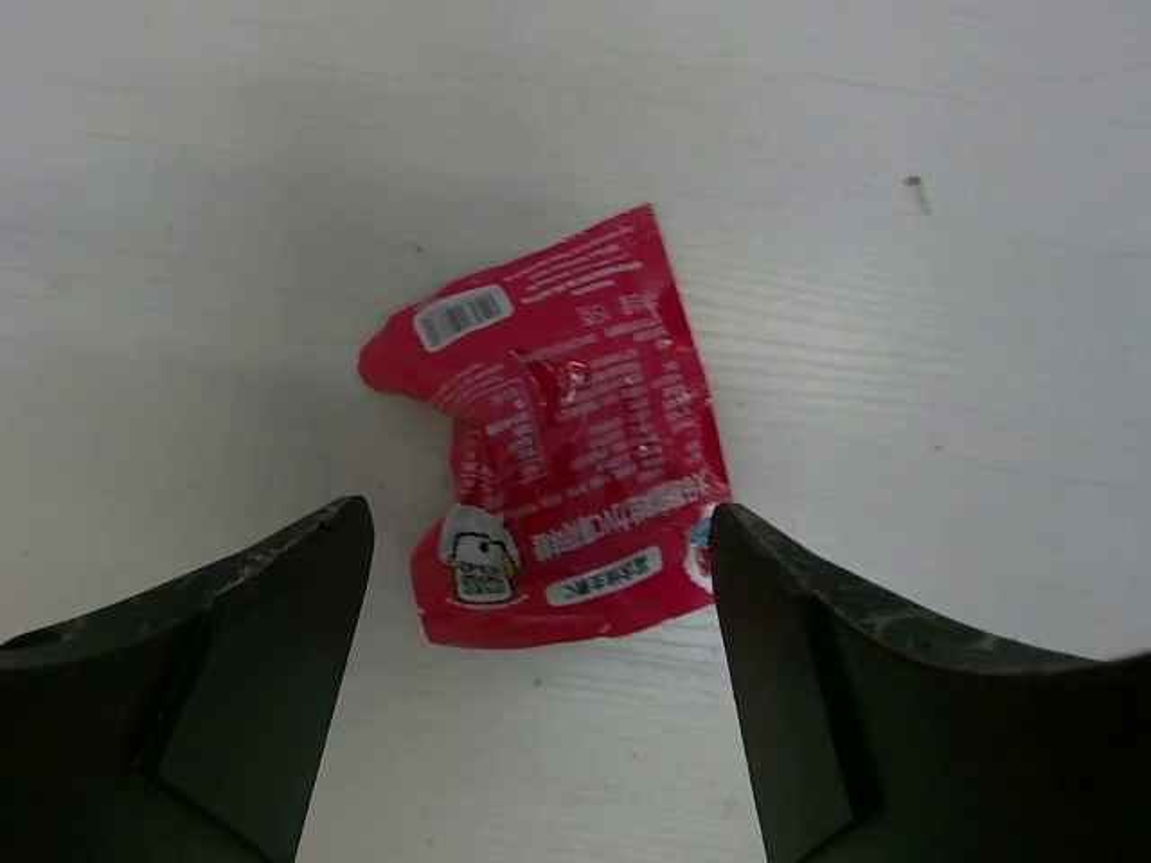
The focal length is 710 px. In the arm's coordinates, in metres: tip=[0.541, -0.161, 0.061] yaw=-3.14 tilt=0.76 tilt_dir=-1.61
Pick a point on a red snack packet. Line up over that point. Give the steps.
Red snack packet: at (558, 355)
Spot straight below the gripper: (537, 500)
Offset right in the picture ≈ 0.005 m
Offset up in the picture ≈ 0.034 m
Picture right, in the arm's axes = (cos(yaw), sin(yaw)) = (cos(-3.14), sin(-3.14)) = (-1.000, -0.002)
Picture up, in the arm's axes = (-sin(yaw), cos(yaw)) = (0.002, -1.000)
Move = offset right * picture right + offset up * picture up = 0.005 * (-1.000, -0.002) + 0.034 * (0.002, -1.000) = (-0.005, -0.034) m
Goal = tip + move = (0.541, -0.161) + (-0.005, -0.034) = (0.536, -0.195) m
Distance to move = sqrt((-0.005)^2 + (-0.034)^2) = 0.034 m
Lined up before moving (within 0.02 m)? 0.034 >= 0.02, so no
